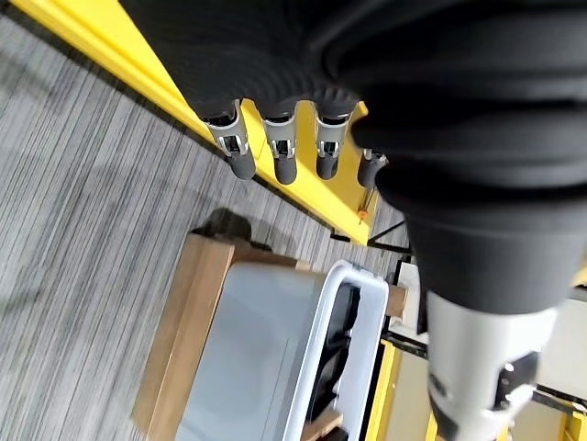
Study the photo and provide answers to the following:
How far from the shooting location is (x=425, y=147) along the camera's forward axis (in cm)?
5.1

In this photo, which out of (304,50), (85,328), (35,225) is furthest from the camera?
(85,328)

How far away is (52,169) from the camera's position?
42.1 centimetres

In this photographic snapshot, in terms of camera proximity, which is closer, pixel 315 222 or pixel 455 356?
pixel 455 356

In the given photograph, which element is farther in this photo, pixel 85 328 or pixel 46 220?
pixel 85 328

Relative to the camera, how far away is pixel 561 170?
0.147 feet

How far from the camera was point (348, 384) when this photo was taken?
657 mm

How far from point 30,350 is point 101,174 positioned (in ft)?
0.97

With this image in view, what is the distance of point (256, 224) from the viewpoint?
78.3 cm

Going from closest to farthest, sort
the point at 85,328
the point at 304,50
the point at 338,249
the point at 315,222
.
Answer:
1. the point at 304,50
2. the point at 85,328
3. the point at 315,222
4. the point at 338,249

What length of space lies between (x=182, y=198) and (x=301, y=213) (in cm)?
42.9

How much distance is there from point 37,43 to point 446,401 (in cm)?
57.2

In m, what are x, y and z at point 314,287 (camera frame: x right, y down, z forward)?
(0.022, 0.077, 0.439)

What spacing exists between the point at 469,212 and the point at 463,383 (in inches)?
1.79

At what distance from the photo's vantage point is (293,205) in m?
0.90

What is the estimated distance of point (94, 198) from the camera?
0.47 metres

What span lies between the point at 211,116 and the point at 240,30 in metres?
0.05

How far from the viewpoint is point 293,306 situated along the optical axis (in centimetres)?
45.3

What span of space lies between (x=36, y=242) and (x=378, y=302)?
63.8cm

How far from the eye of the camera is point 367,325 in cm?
66.5

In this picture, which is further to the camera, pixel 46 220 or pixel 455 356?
pixel 46 220

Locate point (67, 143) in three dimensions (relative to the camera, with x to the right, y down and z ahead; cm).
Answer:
(-34.4, -13.8, 42.6)

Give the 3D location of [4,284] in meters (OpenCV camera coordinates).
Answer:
(-0.425, 0.068, 0.410)
